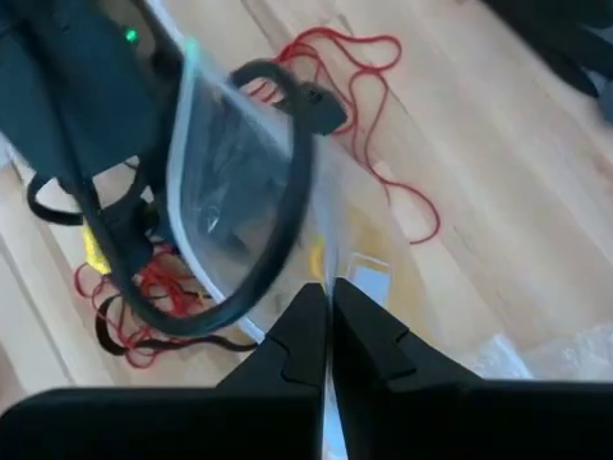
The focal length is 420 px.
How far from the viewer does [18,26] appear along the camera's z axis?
0.13 metres

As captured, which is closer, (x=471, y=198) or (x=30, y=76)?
(x=30, y=76)

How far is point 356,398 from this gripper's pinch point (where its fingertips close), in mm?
37

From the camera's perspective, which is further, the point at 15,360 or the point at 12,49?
the point at 15,360

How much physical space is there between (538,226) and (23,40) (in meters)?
0.32

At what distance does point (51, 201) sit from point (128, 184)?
0.07 metres

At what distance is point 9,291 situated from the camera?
349 millimetres

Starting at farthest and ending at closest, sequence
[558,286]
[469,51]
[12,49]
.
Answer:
[469,51] > [558,286] > [12,49]

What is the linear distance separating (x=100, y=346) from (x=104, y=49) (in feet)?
0.89

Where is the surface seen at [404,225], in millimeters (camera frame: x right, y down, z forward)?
(74, -3, 321)

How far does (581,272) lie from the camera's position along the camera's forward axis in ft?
1.00

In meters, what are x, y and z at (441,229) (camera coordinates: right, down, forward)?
(0.101, -0.001, 0.318)

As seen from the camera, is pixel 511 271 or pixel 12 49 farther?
pixel 511 271

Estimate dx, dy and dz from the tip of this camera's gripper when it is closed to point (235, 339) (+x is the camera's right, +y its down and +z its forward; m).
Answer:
(-0.060, 0.066, 0.211)

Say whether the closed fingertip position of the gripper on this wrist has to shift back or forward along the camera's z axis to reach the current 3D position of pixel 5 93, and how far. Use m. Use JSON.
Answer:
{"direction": "forward", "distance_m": 0.030}

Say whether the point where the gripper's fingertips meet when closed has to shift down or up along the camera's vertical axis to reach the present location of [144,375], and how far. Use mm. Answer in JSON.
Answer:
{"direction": "down", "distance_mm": 99}

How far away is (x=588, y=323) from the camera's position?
0.986 ft

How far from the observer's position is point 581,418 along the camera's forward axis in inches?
1.40

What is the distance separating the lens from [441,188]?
321mm

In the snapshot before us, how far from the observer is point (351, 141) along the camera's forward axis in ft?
1.09

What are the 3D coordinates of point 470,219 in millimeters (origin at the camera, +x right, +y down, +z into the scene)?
(122, -8, 316)

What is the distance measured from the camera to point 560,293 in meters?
0.30

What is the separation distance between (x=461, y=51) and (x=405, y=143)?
0.09 metres

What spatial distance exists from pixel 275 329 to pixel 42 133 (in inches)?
5.07

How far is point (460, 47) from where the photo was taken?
330 mm

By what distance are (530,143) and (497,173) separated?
33 millimetres

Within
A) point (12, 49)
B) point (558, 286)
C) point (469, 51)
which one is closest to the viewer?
point (12, 49)
